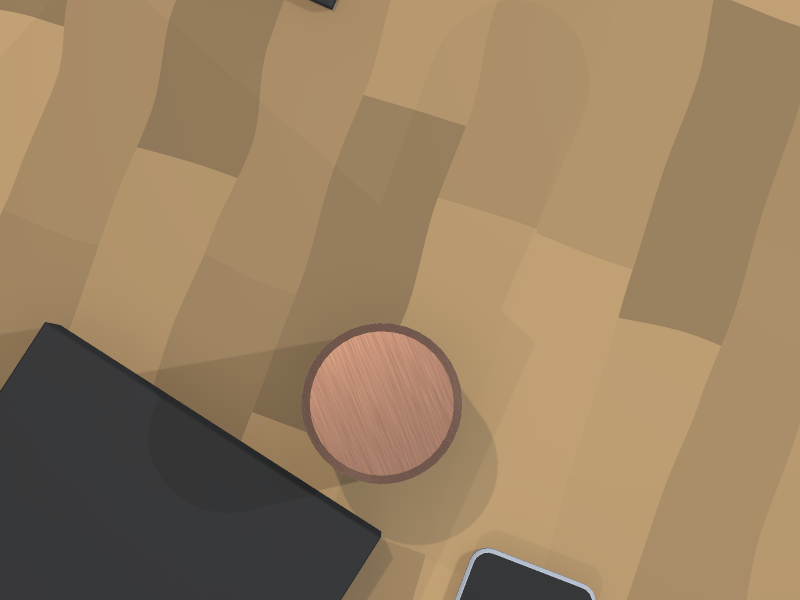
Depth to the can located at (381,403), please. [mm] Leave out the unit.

770

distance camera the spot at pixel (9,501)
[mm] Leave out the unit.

837

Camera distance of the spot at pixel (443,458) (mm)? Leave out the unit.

878

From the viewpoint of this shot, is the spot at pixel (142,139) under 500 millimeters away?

No

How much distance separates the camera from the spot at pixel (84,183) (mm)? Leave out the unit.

886

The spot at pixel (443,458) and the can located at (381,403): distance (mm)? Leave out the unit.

118

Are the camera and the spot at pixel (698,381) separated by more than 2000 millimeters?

No

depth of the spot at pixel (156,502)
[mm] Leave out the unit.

837

